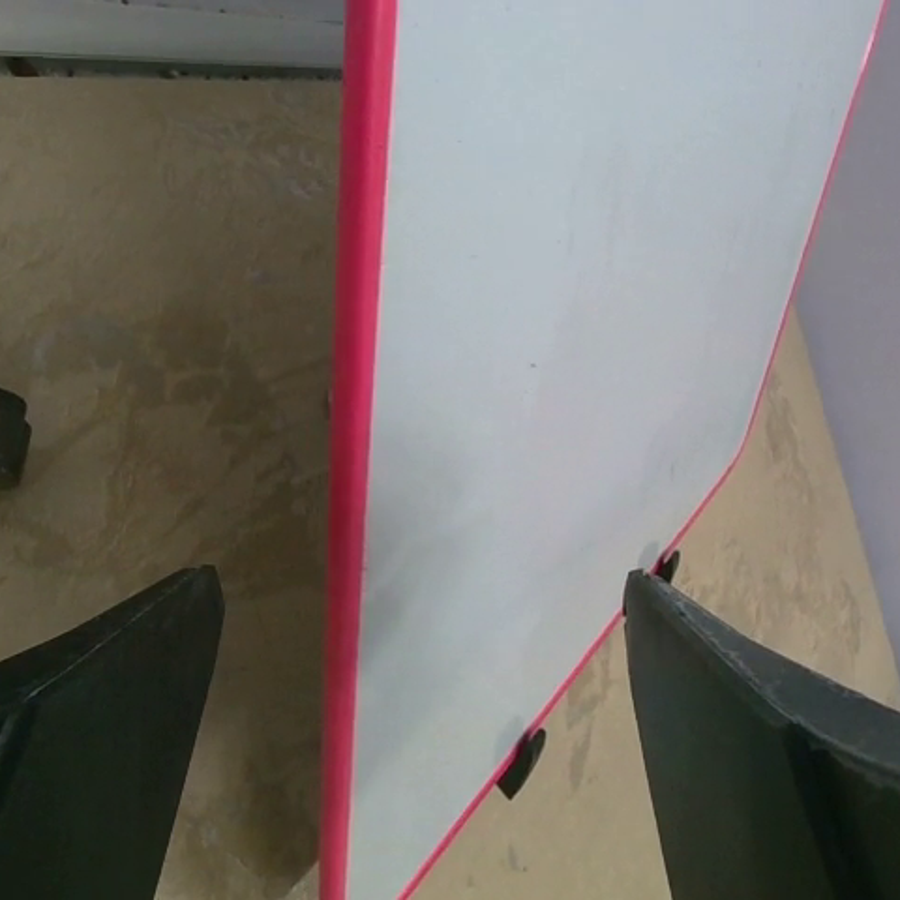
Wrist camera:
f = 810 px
> Hey, is the whiteboard near (599,135) within 0.06 metres of your fingertips right now?
No
